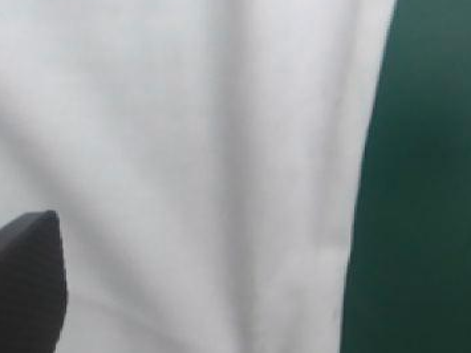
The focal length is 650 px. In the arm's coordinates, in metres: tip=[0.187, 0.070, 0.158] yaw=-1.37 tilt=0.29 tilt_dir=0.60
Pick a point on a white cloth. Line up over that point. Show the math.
White cloth: at (120, 3)
Spot straight below the gripper: (304, 163)
Offset right in the picture ≈ -0.058 m
Offset up in the picture ≈ 0.047 m
Picture right, in the arm's axes = (cos(yaw), sin(yaw)) = (cos(-1.37), sin(-1.37)) = (0.199, -0.980)
Picture up, in the arm's axes = (-sin(yaw), cos(yaw)) = (0.980, 0.199)
Move = offset right × picture right + offset up × picture up = -0.058 × (0.199, -0.980) + 0.047 × (0.980, 0.199) = (0.035, 0.066) m
Target = tip + move = (0.187, 0.070) + (0.035, 0.066) = (0.222, 0.136) m
Length of the move = √(0.035² + 0.066²) = 0.075 m
Already lined up (within 0.02 m)? 0.075 ≥ 0.02, so no
